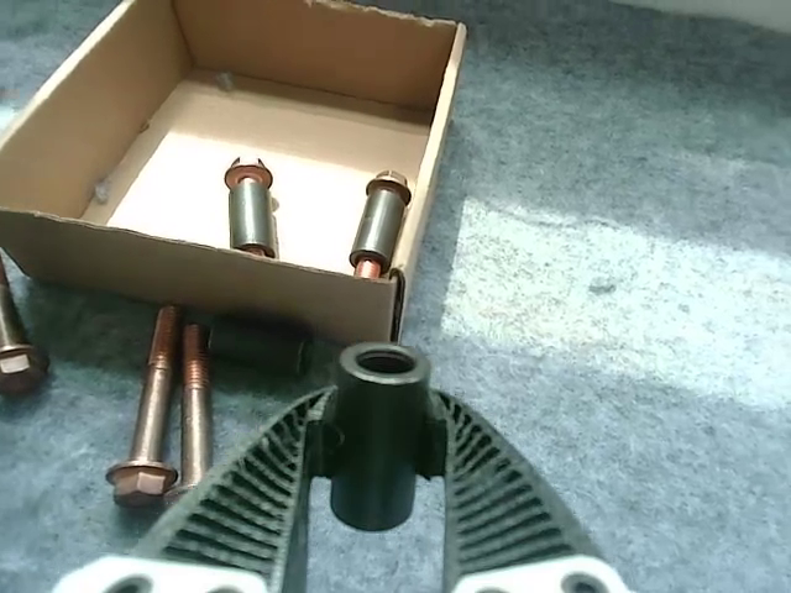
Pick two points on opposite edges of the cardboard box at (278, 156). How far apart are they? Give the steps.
Physical size ≈ 15.4 cm
Opposite edges: (29, 105), (433, 189)
Apparent size = √((433 - 29)² + (189 - 105)²) = 413 px
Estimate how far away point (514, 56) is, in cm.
34.3
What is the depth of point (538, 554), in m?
0.079
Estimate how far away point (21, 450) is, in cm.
18.6
